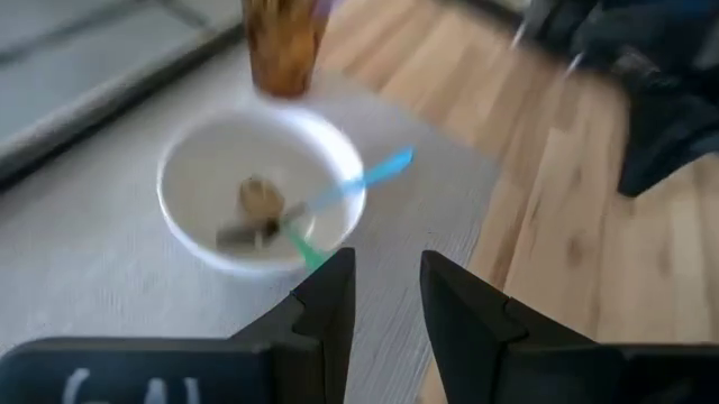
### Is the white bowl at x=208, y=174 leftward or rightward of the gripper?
left

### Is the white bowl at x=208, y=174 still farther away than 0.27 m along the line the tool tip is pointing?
no

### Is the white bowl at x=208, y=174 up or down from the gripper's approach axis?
down

